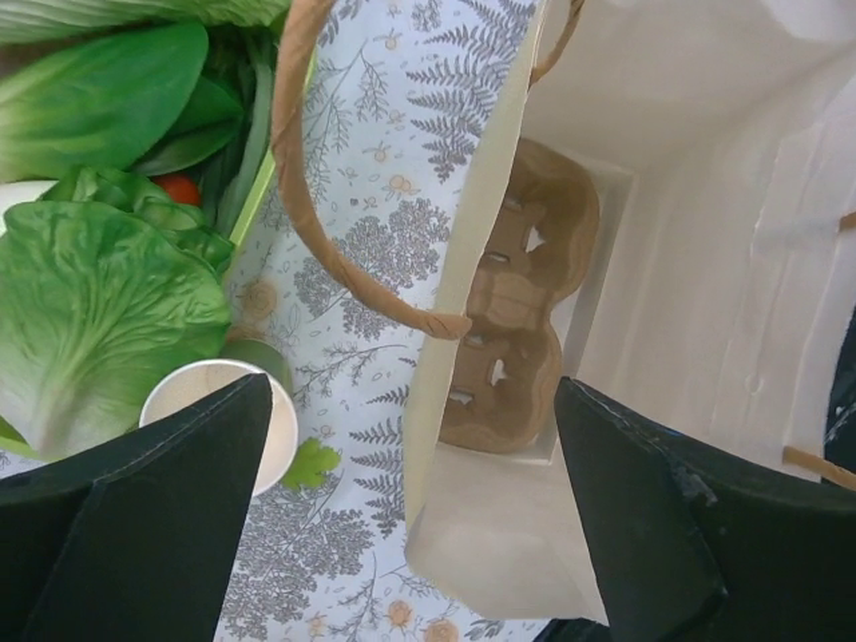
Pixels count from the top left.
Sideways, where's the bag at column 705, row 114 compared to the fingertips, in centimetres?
right: 13.8
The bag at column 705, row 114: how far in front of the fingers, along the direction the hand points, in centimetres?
15.6
